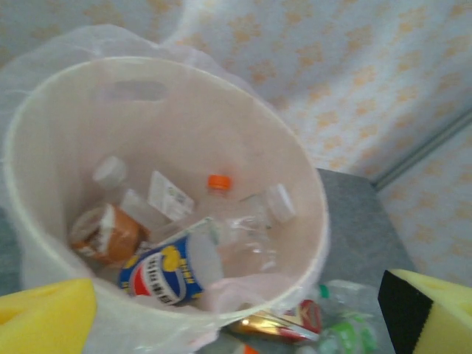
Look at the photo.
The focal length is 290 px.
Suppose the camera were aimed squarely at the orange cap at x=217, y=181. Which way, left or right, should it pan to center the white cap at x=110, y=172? left
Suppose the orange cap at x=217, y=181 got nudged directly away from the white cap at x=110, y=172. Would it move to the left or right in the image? right
